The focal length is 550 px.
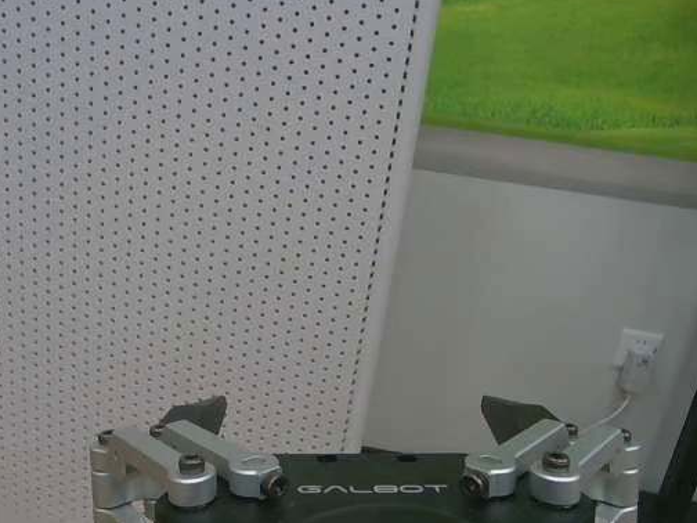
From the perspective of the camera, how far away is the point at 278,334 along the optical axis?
65.2 cm

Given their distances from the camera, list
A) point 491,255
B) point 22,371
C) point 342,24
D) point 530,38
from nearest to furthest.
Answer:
point 342,24
point 22,371
point 530,38
point 491,255

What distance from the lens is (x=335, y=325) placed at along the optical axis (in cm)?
64.6

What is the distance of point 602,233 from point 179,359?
83.5 cm

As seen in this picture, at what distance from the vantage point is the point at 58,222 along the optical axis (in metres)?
0.63

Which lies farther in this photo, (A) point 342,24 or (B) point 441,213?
(B) point 441,213

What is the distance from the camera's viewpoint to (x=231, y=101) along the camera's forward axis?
0.59 m

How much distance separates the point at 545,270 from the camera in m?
1.10

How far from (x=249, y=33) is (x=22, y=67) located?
259 millimetres

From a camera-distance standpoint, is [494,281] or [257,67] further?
[494,281]

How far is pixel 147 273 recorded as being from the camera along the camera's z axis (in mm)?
643

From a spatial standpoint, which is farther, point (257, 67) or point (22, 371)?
point (22, 371)

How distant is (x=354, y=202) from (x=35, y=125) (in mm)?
375

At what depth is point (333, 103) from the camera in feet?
1.93

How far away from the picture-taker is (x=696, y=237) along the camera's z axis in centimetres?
106.8

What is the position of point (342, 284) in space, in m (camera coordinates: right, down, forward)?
(-0.008, 0.027, 0.634)

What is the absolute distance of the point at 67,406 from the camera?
69.4 centimetres

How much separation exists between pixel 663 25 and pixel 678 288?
0.49 meters

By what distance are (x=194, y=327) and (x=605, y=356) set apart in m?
0.87

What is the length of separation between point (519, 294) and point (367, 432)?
1.479ft

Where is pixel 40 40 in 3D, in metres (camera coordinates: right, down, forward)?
(-0.336, -0.241, 0.585)

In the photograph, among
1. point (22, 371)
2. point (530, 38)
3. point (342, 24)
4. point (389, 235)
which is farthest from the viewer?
point (530, 38)

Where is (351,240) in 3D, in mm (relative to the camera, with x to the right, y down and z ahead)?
(3, -24, 621)
